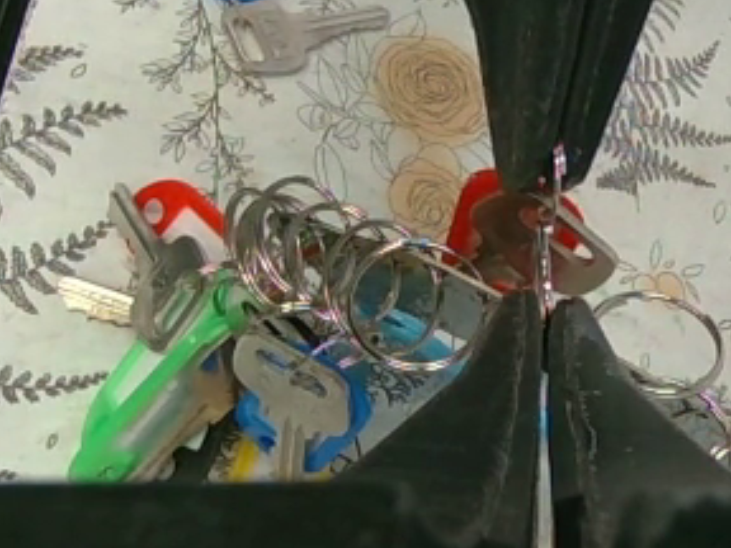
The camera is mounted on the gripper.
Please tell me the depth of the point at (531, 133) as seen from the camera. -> 142 mm.
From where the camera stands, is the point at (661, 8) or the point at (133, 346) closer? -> The point at (133, 346).
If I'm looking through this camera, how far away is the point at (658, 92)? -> 336 mm.
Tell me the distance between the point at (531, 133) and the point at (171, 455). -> 122 mm.
